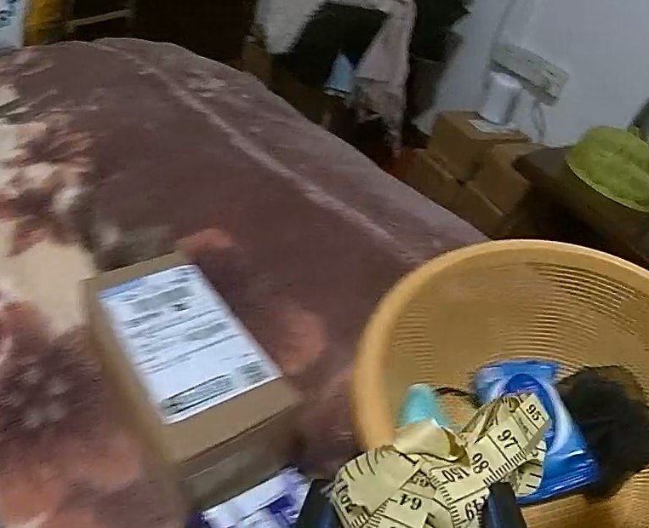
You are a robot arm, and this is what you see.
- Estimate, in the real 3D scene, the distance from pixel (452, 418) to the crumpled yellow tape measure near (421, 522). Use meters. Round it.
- 0.29 metres
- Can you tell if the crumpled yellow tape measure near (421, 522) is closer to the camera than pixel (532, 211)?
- Yep
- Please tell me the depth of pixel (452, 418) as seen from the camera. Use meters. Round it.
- 0.37 metres
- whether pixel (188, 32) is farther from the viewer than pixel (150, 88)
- Yep
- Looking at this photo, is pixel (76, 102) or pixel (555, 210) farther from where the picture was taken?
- Pixel (555, 210)
